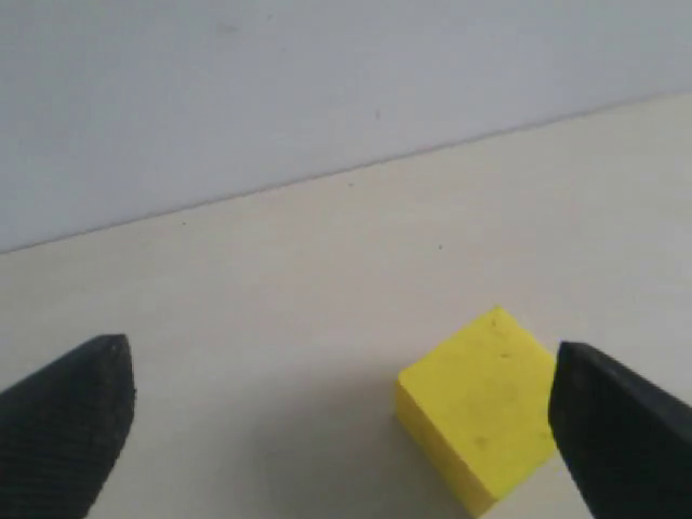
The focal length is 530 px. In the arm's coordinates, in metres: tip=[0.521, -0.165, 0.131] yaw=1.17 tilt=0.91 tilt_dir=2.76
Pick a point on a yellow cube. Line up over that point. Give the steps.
Yellow cube: pixel (471, 400)
Spot straight below the gripper: (354, 479)
Offset right in the image ≈ 0.047 m
Offset up in the image ≈ 0.020 m
Image right, in the arm's axes = (cos(yaw), sin(yaw)) = (cos(1.17), sin(1.17)) = (0.390, 0.921)
Image up, in the arm's axes = (-sin(yaw), cos(yaw)) = (-0.921, 0.390)
Move = offset right · image right + offset up · image up = 0.047 · (0.390, 0.921) + 0.020 · (-0.921, 0.390) = (0.000, 0.051) m
Target = tip + move = (0.521, -0.165) + (0.000, 0.051) = (0.521, -0.114) m
Distance to move = √(0.000² + 0.051²) = 0.051 m
Already lined up (within 0.02 m)? 0.051 ≥ 0.02, so no
